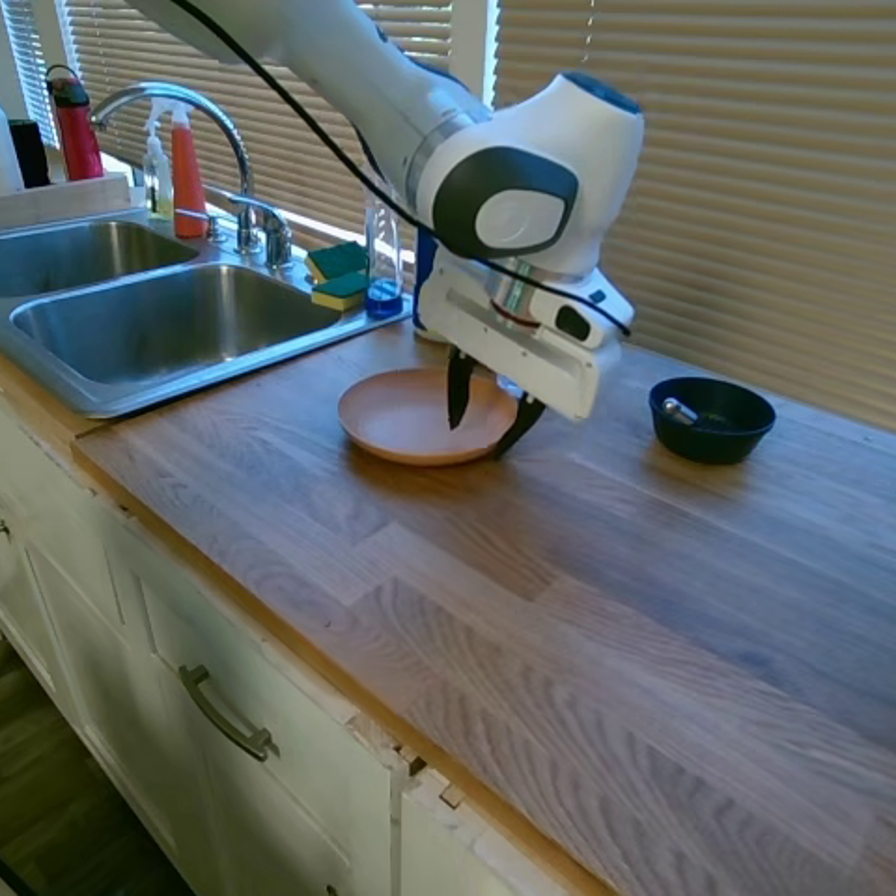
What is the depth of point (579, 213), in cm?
54.3
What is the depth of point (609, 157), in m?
0.519
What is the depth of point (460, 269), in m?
0.657
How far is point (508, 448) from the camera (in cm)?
71.3
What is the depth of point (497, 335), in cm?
65.8
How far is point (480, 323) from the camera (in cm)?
66.5
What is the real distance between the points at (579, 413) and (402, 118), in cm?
27.8
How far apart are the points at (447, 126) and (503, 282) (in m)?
0.139
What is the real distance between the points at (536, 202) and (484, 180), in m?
0.043
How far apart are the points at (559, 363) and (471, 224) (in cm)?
17.6
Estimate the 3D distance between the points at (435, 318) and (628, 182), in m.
0.218
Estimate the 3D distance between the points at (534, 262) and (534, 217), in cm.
6.8
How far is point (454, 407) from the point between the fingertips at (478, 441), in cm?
4.4
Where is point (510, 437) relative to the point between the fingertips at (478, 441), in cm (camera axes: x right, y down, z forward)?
2.5, -0.3, -4.5
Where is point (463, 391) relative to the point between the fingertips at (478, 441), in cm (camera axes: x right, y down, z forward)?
-1.8, -5.0, -2.6
